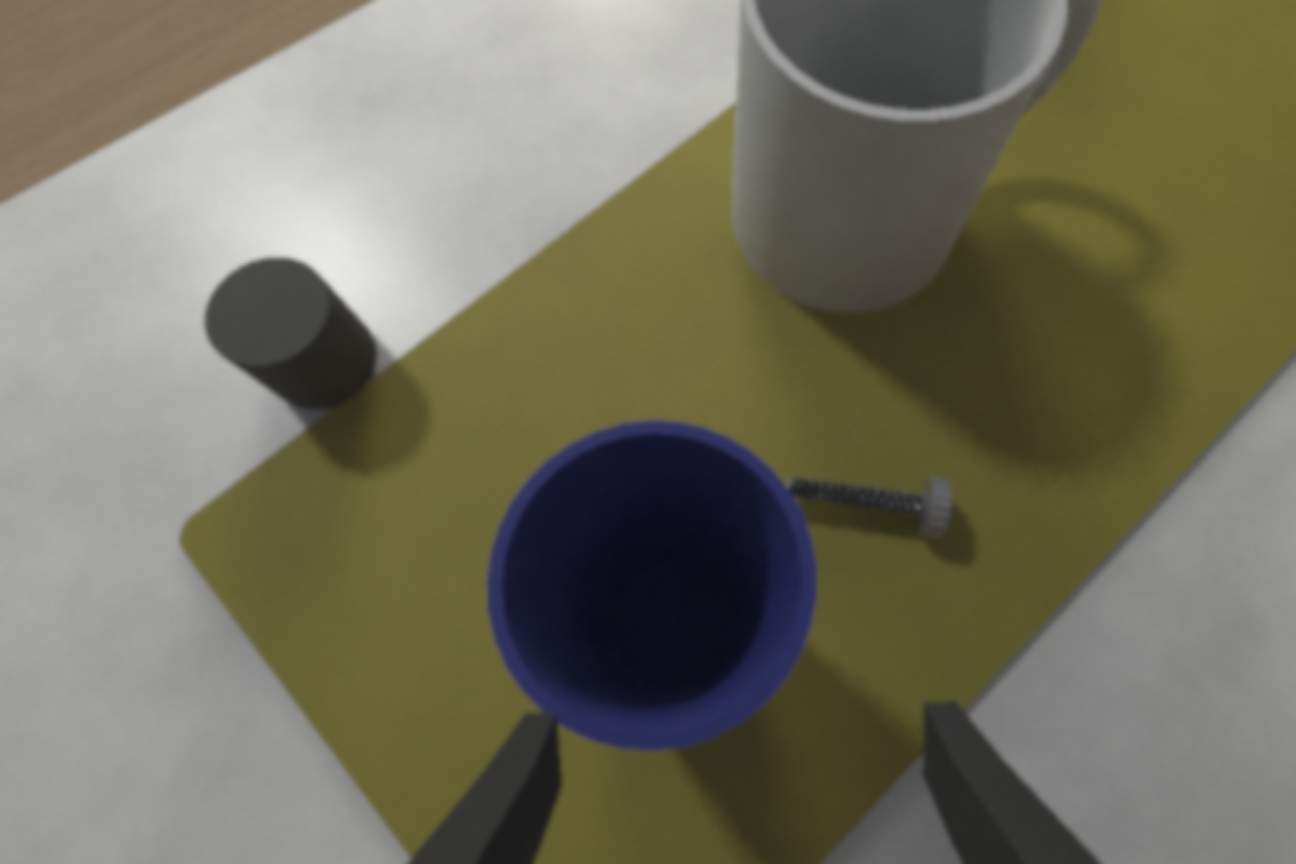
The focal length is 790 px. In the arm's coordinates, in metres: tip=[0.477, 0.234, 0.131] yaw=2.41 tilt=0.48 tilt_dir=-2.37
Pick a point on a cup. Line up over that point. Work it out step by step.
Cup: at (651, 586)
Where the gripper would land: (728, 727)
Error right in the image: about -0.024 m
Error up in the image: about 0.044 m
Image right, in the arm's axes = (cos(yaw), sin(yaw)) = (cos(2.41), sin(2.41)) = (-0.744, 0.668)
Image up, in the arm's axes = (-sin(yaw), cos(yaw)) = (-0.668, -0.744)
Move = error right * image right + error up * image up = -0.024 * (-0.744, 0.668) + 0.044 * (-0.668, -0.744) = (-0.012, -0.049) m
Target = tip + move = (0.477, 0.234) + (-0.012, -0.049) = (0.465, 0.185) m
Length of the move = sqrt((-0.012)^2 + (-0.049)^2) = 0.050 m
Lined up already (within 0.02 m)? 0.050 >= 0.02, so no
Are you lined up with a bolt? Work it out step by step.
Bolt: at (883, 501)
Where the gripper would land: (728, 727)
Error right in the image: about 0.053 m
Error up in the image: about 0.069 m
Image right, in the arm's axes = (cos(yaw), sin(yaw)) = (cos(2.41), sin(2.41)) = (-0.744, 0.668)
Image up, in the arm's axes = (-sin(yaw), cos(yaw)) = (-0.668, -0.744)
Move = error right * image right + error up * image up = 0.053 * (-0.744, 0.668) + 0.069 * (-0.668, -0.744) = (-0.086, -0.016) m
Target = tip + move = (0.477, 0.234) + (-0.086, -0.016) = (0.391, 0.218) m
Length of the move = sqrt((-0.086)^2 + (-0.016)^2) = 0.087 m
Lined up (within 0.02 m)? 0.087 >= 0.02, so no
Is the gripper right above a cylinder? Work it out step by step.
Cylinder: at (291, 333)
Where the gripper would land: (728, 727)
Error right in the image: about -0.132 m
Error up in the image: about 0.121 m
Image right, in the arm's axes = (cos(yaw), sin(yaw)) = (cos(2.41), sin(2.41)) = (-0.744, 0.668)
Image up, in the arm's axes = (-sin(yaw), cos(yaw)) = (-0.668, -0.744)
Move = error right * image right + error up * image up = -0.132 * (-0.744, 0.668) + 0.121 * (-0.668, -0.744) = (0.017, -0.178) m
Target = tip + move = (0.477, 0.234) + (0.017, -0.178) = (0.494, 0.056) m
Length of the move = sqrt(0.017^2 + (-0.178)^2) = 0.179 m
Lined up (within 0.02 m)? 0.179 >= 0.02, so no
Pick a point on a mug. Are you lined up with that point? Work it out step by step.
Mug: at (899, 35)
Where the gripper would land: (728, 727)
Error right in the image: about 0.065 m
Error up in the image: about 0.222 m
Image right, in the arm's axes = (cos(yaw), sin(yaw)) = (cos(2.41), sin(2.41)) = (-0.744, 0.668)
Image up, in the arm's axes = (-sin(yaw), cos(yaw)) = (-0.668, -0.744)
Move = error right * image right + error up * image up = 0.065 * (-0.744, 0.668) + 0.222 * (-0.668, -0.744) = (-0.197, -0.122) m
Target = tip + move = (0.477, 0.234) + (-0.197, -0.122) = (0.280, 0.112) m
Length of the move = sqrt((-0.197)^2 + (-0.122)^2) = 0.232 m
Lined up (within 0.02 m)? 0.232 >= 0.02, so no
